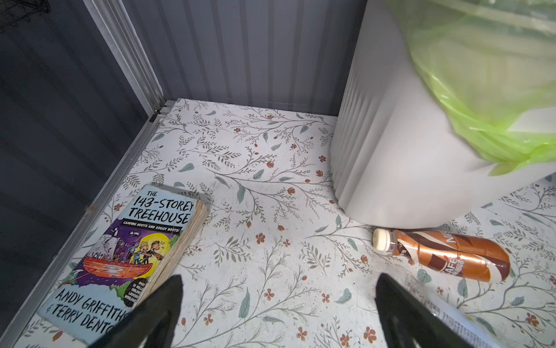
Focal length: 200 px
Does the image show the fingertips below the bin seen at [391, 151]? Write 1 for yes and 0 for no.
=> 1.
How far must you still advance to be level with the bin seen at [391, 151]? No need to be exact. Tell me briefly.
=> 13 cm along the approach axis.
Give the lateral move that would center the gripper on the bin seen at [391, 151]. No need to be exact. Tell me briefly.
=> 12 cm to the right.
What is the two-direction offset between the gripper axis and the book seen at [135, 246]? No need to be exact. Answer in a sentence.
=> To center the book seen at [135, 246] on the tool axis, the gripper moves 21 cm to the left and 13 cm down.
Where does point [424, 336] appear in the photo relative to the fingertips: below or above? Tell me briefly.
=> Point [424, 336] appears below the fingertips in the photo.
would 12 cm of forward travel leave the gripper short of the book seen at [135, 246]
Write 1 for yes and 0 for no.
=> 1
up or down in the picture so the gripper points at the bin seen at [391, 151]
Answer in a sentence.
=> Head up to aim at the bin seen at [391, 151].
